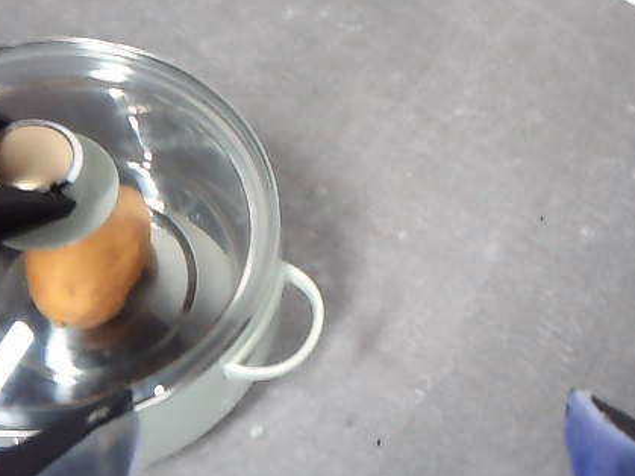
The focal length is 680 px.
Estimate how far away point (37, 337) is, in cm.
42.9
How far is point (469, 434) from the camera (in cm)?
49.2
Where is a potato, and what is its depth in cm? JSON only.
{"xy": [81, 282], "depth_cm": 39.6}
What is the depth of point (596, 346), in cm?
53.2
